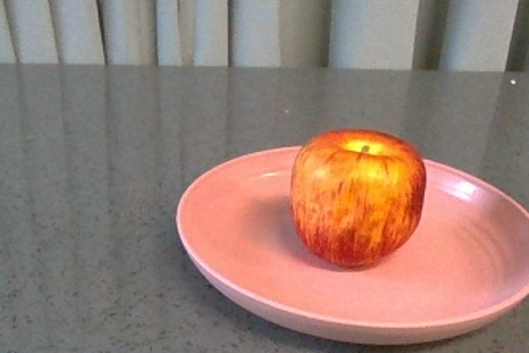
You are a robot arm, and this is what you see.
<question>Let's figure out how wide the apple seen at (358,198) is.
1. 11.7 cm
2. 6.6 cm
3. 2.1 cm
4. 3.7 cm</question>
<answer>2</answer>
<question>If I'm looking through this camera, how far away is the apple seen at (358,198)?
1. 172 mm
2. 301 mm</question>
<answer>2</answer>
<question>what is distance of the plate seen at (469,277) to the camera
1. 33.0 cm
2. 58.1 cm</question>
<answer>1</answer>
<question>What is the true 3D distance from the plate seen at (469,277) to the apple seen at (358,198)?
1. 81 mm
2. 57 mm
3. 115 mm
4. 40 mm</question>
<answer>1</answer>
